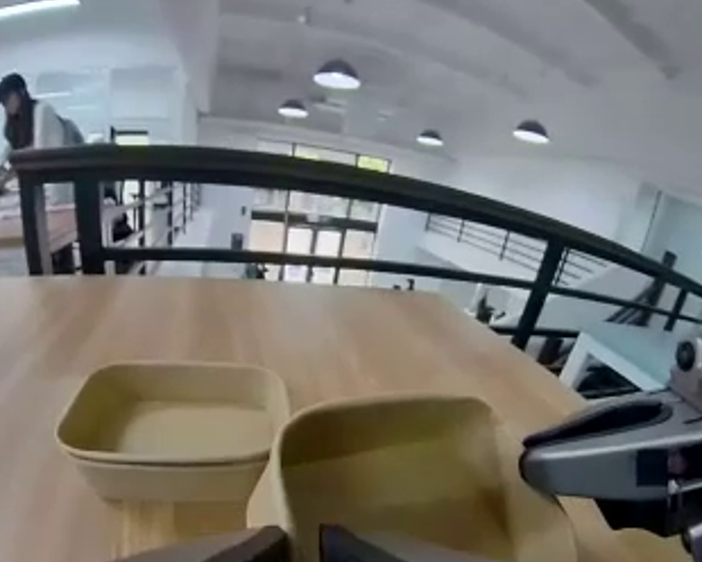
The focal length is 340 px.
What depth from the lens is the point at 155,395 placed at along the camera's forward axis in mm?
265

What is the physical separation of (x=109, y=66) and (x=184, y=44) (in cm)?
181.6

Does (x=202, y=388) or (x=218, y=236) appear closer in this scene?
(x=202, y=388)

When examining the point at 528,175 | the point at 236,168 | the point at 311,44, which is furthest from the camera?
the point at 528,175

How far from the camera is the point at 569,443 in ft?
0.540

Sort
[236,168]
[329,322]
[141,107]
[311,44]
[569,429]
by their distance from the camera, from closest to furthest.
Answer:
[569,429], [329,322], [236,168], [141,107], [311,44]

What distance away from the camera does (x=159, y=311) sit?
50.2cm

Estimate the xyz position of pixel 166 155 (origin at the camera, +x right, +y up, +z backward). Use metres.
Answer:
(-0.381, 0.283, -0.671)

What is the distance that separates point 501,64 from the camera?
5286 millimetres

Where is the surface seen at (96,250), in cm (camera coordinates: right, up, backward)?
(-58.5, 9.6, -68.3)

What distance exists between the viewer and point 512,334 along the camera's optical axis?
1318 millimetres

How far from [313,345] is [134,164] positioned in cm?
55.8

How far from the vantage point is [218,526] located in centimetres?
19.0

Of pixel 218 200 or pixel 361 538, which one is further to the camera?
pixel 218 200

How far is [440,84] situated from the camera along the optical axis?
6.432 metres

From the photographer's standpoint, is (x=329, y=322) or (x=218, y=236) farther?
(x=218, y=236)

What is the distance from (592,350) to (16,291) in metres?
1.466

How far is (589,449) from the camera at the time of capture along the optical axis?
0.147 meters

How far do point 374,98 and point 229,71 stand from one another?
113.94 inches

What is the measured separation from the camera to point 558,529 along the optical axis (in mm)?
140

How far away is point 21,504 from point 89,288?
484 mm

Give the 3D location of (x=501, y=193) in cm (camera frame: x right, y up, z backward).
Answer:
(308.6, 185.0, -702.2)

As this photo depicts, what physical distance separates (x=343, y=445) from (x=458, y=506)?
0.077 meters
